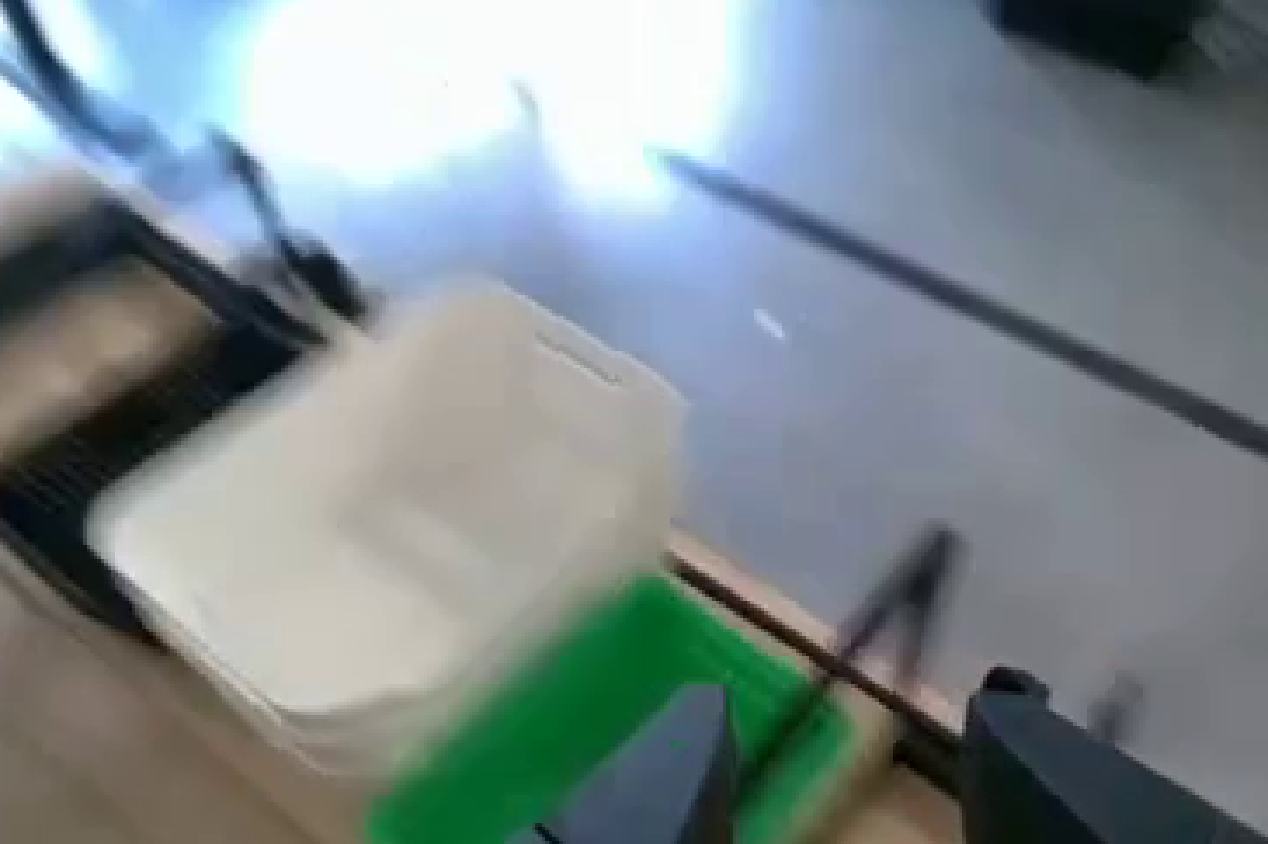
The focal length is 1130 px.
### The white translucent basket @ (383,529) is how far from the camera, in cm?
53.8cm.

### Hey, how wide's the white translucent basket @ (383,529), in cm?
21.0cm.

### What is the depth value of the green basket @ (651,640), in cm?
48.3cm.

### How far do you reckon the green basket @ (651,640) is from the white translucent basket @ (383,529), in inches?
6.0in.

